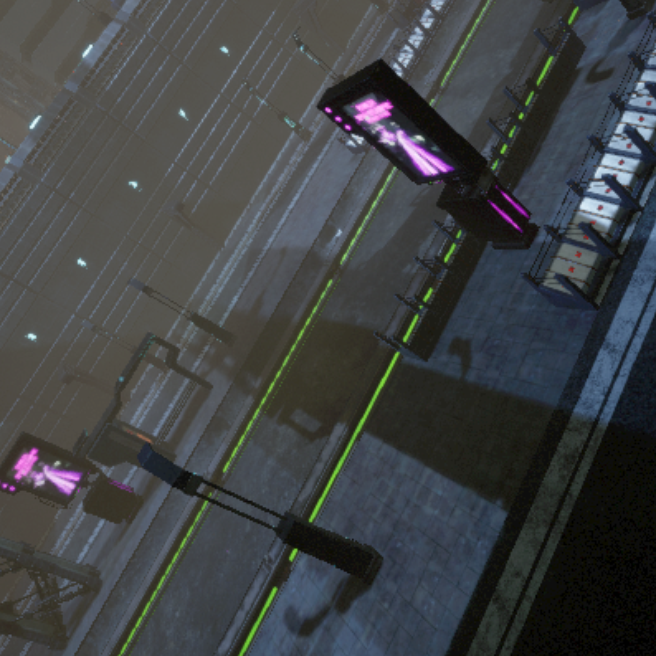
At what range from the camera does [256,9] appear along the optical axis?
118 ft

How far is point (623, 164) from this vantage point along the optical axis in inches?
460

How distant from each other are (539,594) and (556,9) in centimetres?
1927

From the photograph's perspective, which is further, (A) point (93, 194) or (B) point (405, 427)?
(A) point (93, 194)

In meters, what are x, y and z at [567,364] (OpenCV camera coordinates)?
(4.75, 0.66, 10.97)

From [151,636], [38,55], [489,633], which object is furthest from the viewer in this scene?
[38,55]

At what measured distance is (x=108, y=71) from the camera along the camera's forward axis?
3251 centimetres

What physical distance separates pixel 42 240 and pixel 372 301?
75.8 ft

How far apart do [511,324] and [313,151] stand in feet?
74.7

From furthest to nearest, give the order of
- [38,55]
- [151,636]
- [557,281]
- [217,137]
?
[38,55] → [217,137] → [151,636] → [557,281]

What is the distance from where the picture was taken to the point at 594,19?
16085 millimetres

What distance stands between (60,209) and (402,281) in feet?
79.4

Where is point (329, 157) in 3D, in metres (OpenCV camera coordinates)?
(0.07, -9.60, 28.81)

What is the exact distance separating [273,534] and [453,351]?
341 inches

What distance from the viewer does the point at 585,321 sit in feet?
36.5

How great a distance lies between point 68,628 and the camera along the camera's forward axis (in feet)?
77.0

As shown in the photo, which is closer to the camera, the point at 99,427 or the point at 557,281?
the point at 557,281

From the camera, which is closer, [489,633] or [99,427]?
[489,633]

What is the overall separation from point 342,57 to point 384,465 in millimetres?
34684

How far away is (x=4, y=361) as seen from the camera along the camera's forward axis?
31737 mm

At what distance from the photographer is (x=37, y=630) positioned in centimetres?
2233

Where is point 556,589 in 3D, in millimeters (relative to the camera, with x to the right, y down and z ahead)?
(3632, 4127, 9171)

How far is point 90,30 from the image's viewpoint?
42091 mm
